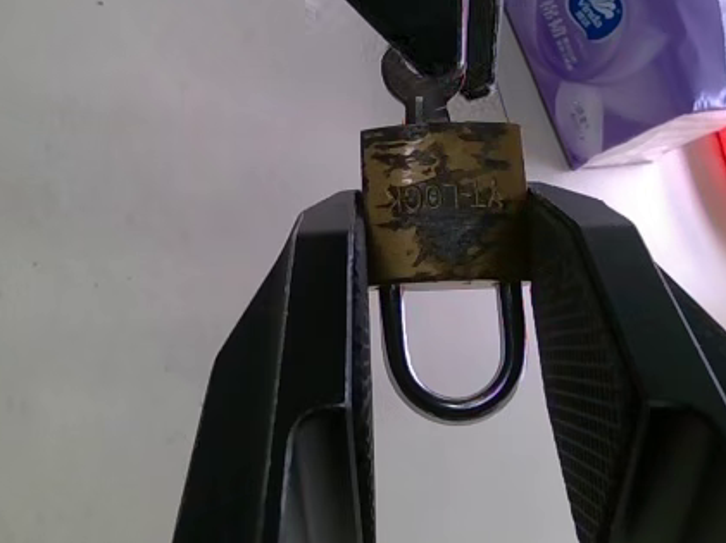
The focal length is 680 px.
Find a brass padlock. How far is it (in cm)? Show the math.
Position in the image: (442, 181)
Edges: (366, 205), (525, 201)
Size in pixels = √((525 - 366)² + (205 - 201)²) = 159 px
True size ≈ 2.3 cm
Distance = focal length × true size / size in pixels = 680 × 2.3 / 159 = 9.8 cm
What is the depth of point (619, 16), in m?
0.279
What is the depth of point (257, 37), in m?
0.221
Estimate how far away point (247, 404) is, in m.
0.062
